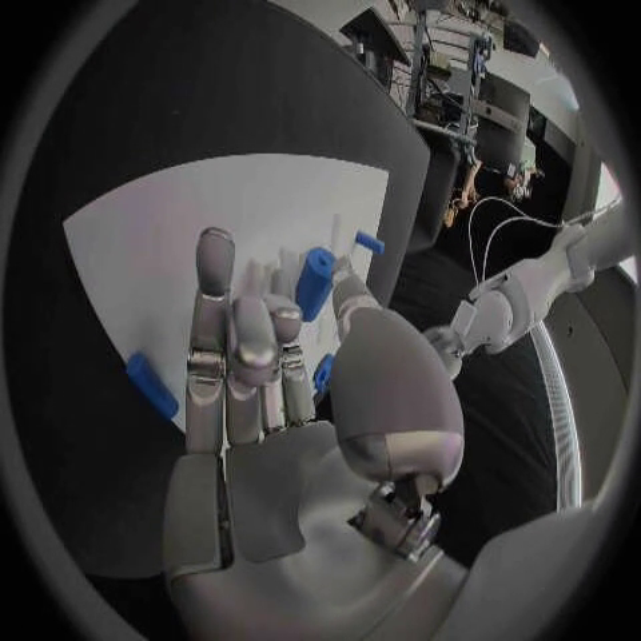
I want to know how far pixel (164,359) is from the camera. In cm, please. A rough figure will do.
10 centimetres

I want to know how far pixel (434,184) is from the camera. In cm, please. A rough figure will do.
105 centimetres

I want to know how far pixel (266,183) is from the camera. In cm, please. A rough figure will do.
12 centimetres

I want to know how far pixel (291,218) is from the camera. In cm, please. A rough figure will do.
15 centimetres

